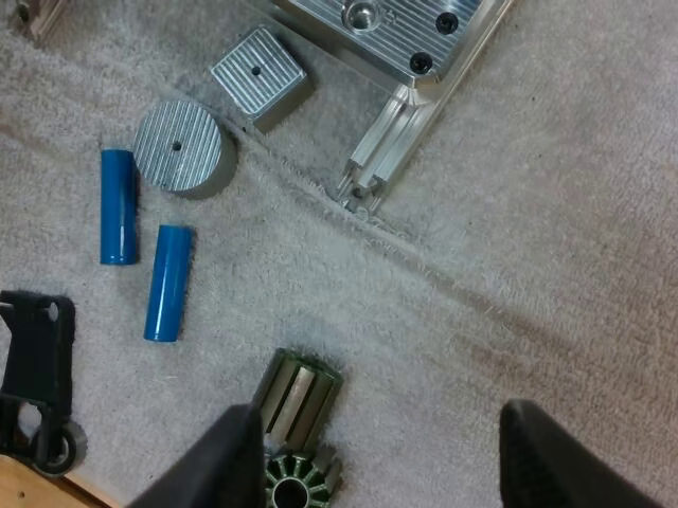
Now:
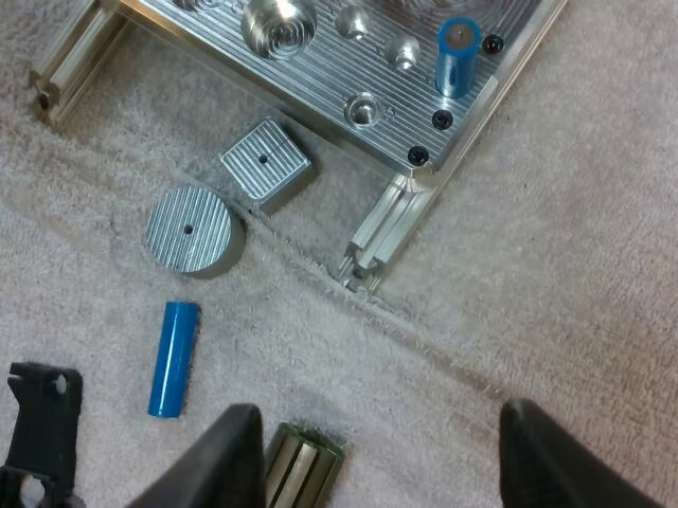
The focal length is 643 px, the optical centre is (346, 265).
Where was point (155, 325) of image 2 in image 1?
[148, 249]
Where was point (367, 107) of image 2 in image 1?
[366, 11]
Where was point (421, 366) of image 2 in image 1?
[422, 288]
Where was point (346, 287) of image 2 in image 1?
[346, 208]
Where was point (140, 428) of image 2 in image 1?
[136, 354]
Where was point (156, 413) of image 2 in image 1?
[152, 337]
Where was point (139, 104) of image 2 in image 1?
[124, 15]
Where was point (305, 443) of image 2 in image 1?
[303, 367]
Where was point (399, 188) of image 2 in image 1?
[401, 102]
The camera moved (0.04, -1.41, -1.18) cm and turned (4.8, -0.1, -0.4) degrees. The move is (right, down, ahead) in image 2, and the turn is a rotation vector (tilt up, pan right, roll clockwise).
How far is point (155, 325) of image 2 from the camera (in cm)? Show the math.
Same point in image 1: (148, 249)
Lens distortion: small
Corrected for the turn = (148, 249) rotated by (-4.8, 0.1, 0.4) degrees = (149, 302)
Parallax in y = 302 - 325 = -23 px
Pixels from centre = 302 - 265 = 37 px
Depth = (focal length × move down - pixels from centre × move ahead) / parallax = (643 × (-1.41) - 37 × (-1.18)) / (-23) = (-906.63 - (-43.66)) / (-23) = -862.97 / (-23) = 37.5 cm
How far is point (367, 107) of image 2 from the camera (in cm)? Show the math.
Same point in image 1: (366, 11)
Lens distortion: small
Corrected for the turn = (366, 11) rotated by (-4.8, 0.1, 0.4) degrees = (368, 72)
Parallax in y = 72 - 107 = -35 px
Pixels from centre = 72 - 265 = -193 px
Depth = (focal length × move down - pixels from centre × move ahead) / parallax = (643 × (-1.41) - (-193) × (-1.18)) / (-35) = (-906.63 - 227.74) / (-35) = -1134.37 / (-35) = 32.4 cm
